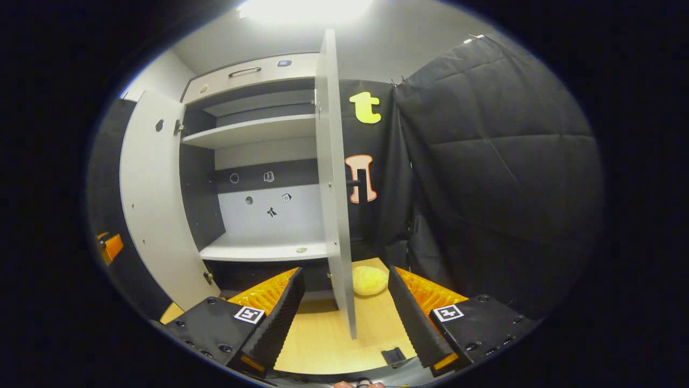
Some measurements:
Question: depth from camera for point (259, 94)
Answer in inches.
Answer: It's about 19.6 inches away.

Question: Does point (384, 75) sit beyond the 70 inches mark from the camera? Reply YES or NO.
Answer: NO

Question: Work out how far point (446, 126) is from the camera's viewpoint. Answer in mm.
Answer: Maybe 594 millimeters.

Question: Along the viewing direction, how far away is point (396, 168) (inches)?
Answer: Its depth is about 37.9 inches.

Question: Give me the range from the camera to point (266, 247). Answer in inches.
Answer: Point (266, 247) sits about 24.0 inches away.

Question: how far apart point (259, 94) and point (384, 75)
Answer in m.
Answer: 0.898 meters

